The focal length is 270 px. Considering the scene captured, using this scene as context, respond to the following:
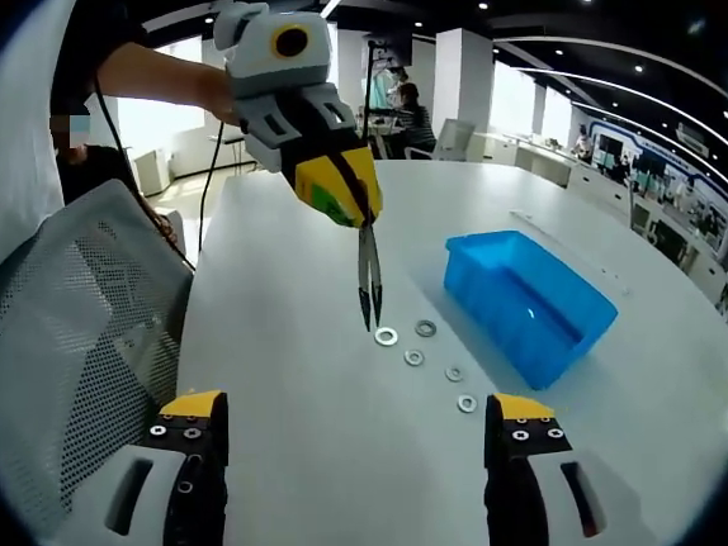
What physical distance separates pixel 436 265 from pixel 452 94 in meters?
4.335

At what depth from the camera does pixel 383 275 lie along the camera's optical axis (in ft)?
0.960

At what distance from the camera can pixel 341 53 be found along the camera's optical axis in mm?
3163

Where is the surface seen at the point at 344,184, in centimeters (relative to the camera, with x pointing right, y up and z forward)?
(-1.1, 4.9, 14.2)

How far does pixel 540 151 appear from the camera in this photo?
2.510 m

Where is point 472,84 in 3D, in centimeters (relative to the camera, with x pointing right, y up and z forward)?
(171.4, 297.4, 319.1)

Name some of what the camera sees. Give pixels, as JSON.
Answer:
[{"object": "tweezers", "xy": [369, 273]}]

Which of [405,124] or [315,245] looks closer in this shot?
[315,245]

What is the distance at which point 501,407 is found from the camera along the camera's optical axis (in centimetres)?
12.1

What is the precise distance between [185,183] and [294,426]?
14.577ft

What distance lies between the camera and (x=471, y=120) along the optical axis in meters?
3.568

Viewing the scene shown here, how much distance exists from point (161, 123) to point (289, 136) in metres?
4.713

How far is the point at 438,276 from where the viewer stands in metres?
0.295

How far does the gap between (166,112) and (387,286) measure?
4.726 metres

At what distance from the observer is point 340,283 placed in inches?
10.96

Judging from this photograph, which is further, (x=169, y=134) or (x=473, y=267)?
(x=169, y=134)

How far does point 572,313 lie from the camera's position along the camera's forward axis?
0.222m

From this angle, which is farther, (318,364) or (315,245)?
(315,245)
